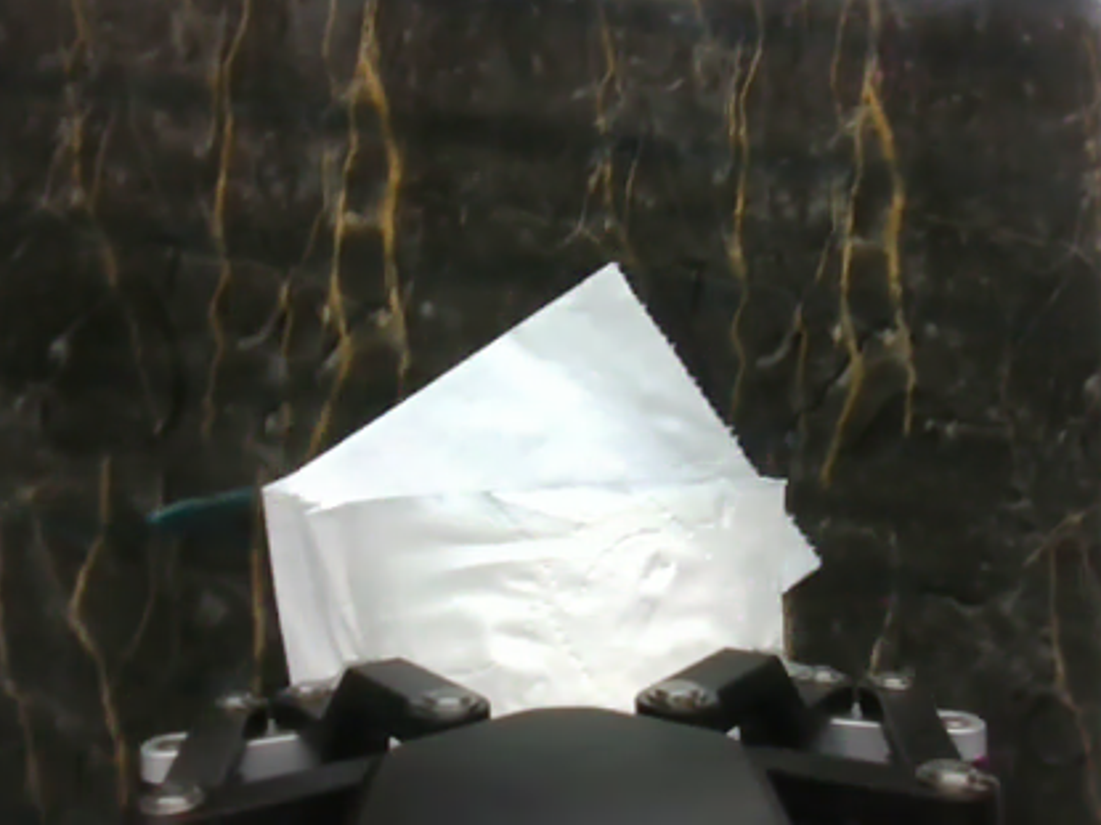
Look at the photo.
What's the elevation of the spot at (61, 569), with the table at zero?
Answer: 0 mm
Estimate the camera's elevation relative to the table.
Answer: 329 mm
